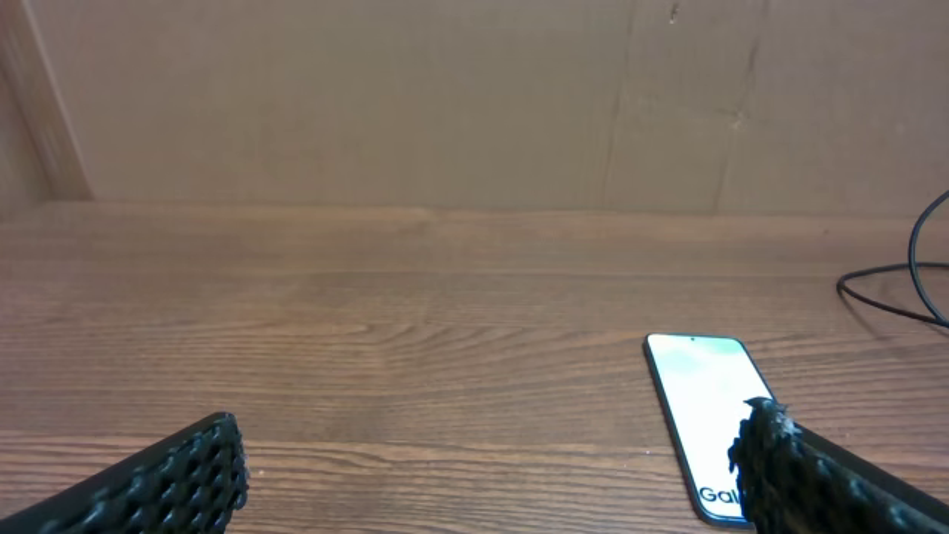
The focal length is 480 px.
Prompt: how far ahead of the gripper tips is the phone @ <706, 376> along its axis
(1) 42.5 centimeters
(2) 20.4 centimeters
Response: (2)

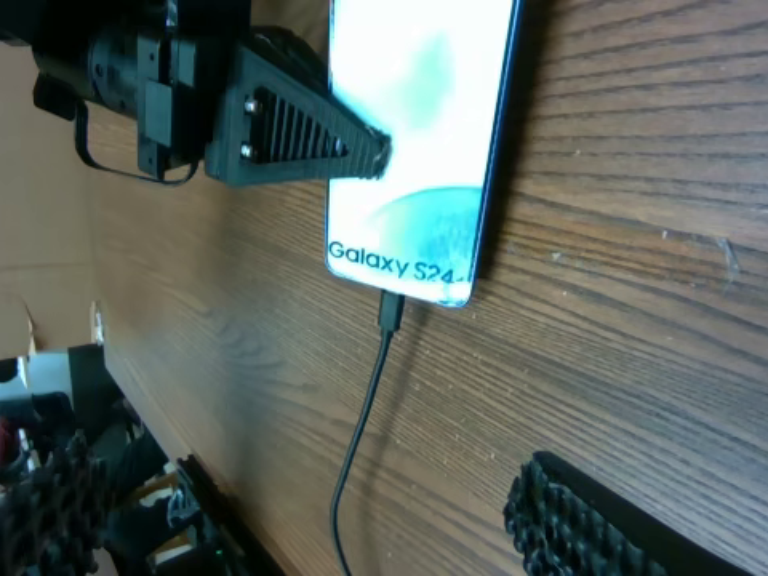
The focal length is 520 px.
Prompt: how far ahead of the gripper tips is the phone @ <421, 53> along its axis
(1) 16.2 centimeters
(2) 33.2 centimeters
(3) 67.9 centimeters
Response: (1)

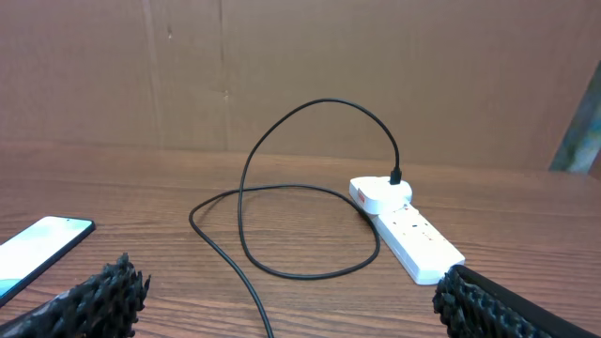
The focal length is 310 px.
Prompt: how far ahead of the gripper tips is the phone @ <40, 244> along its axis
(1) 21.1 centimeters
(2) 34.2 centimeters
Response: (1)

